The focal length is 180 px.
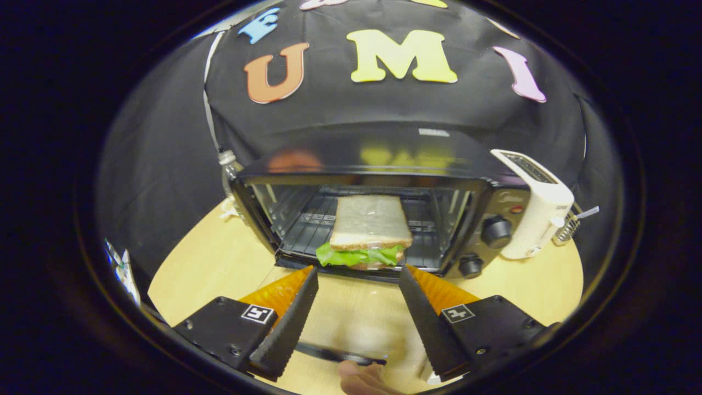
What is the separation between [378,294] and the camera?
22.0 cm

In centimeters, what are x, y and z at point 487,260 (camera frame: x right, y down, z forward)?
(17.1, 8.5, 16.5)

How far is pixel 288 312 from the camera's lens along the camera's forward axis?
73 millimetres

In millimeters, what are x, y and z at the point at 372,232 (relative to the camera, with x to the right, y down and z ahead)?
(27, 49, 245)

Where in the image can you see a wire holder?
(567, 227)

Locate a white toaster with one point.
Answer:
(535,206)

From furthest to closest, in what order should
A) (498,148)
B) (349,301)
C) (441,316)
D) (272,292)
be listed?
(498,148), (349,301), (272,292), (441,316)

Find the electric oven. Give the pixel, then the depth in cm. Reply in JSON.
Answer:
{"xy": [378, 158], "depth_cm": 17.8}

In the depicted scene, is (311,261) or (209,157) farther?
(209,157)

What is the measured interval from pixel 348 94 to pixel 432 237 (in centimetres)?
53.0

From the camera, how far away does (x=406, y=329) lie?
162mm

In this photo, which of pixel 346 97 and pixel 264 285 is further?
pixel 346 97

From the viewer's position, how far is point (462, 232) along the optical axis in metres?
0.158

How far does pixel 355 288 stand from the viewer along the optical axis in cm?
23.5

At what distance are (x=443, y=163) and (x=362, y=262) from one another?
0.583ft

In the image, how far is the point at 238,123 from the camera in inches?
24.43

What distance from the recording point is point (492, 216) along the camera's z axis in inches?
4.95

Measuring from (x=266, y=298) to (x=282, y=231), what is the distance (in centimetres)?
19.5

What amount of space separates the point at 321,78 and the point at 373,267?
0.636m

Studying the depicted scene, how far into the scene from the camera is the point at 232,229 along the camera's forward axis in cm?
41.7
